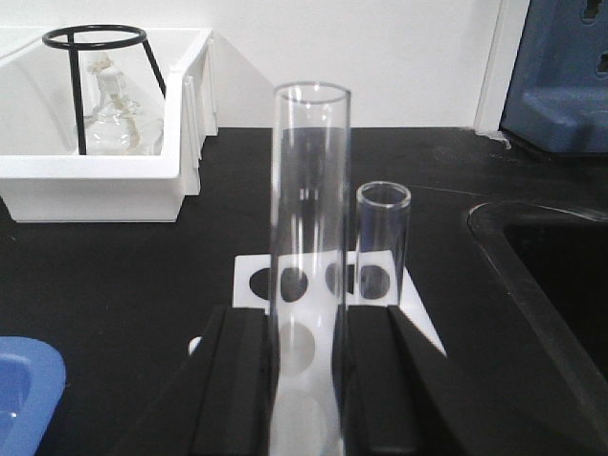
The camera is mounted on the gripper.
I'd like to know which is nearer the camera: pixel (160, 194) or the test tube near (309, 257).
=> The test tube near (309, 257) is closer to the camera.
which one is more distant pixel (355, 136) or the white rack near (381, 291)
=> Pixel (355, 136), it's more distant.
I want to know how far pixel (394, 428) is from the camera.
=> About 75 millimetres from the camera.
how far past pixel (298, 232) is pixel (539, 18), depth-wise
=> Roughly 391 millimetres.
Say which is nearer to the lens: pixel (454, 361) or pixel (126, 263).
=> It's pixel (454, 361).
